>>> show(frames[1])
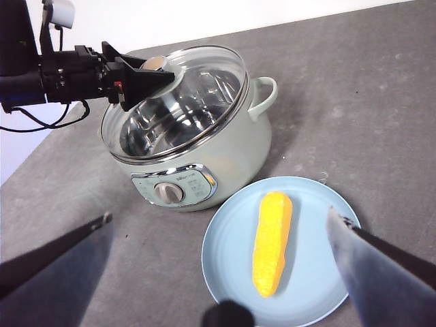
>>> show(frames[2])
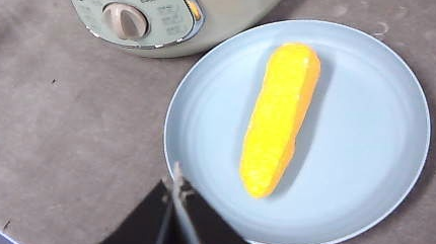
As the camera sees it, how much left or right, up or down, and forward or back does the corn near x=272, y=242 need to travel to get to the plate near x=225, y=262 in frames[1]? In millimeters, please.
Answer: 56 millimeters left, 37 millimeters down and 41 millimeters forward
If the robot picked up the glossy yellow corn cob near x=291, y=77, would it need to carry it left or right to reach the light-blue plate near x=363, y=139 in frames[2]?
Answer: right
